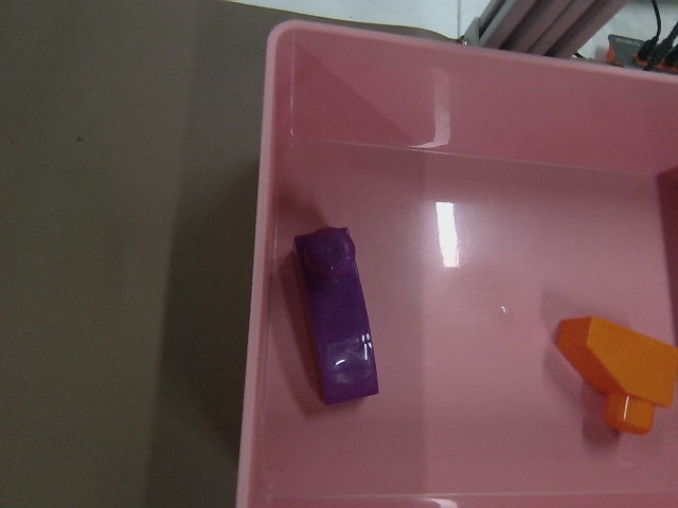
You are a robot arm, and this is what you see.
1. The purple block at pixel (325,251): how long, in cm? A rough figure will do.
10 centimeters
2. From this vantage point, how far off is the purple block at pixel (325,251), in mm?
256 millimeters
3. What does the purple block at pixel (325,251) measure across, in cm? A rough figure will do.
3 centimeters
